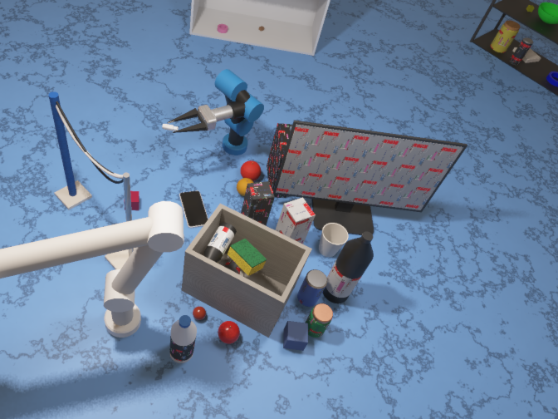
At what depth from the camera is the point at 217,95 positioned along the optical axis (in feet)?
6.87

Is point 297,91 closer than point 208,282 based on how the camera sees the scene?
No

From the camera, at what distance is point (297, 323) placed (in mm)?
1440

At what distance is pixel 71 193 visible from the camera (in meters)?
1.60

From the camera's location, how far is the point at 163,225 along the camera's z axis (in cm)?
102.2

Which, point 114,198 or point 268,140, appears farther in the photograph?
point 268,140

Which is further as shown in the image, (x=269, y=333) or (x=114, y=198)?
(x=114, y=198)

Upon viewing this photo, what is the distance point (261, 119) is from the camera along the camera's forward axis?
2053mm

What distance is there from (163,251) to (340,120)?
4.210 ft

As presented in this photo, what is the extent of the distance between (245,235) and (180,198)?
34.7cm

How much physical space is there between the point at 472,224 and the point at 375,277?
499 millimetres

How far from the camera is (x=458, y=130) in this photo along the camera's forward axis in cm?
226.1

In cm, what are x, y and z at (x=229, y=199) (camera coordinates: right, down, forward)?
(-17.7, -3.4, 175.3)

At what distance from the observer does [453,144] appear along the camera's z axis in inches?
60.69

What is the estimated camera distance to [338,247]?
5.333 ft

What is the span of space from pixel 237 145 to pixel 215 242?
0.58 meters

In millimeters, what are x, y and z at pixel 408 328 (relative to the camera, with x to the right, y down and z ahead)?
(404, 372, 1577)
